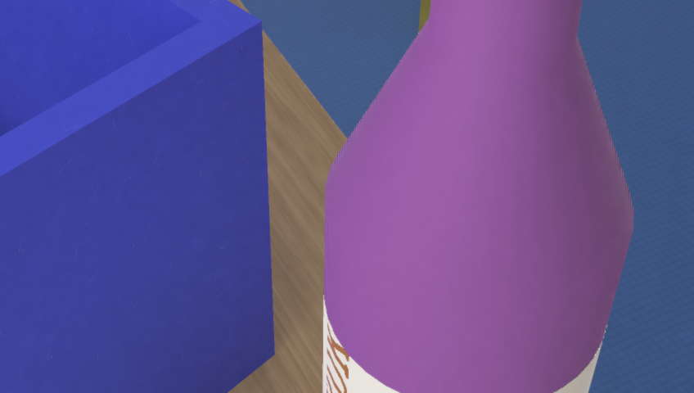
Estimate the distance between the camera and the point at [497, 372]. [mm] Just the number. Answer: 278
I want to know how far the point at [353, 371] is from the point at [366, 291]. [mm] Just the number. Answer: 34
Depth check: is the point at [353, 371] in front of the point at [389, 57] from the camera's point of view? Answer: Yes
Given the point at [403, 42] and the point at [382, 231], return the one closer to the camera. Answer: point at [382, 231]
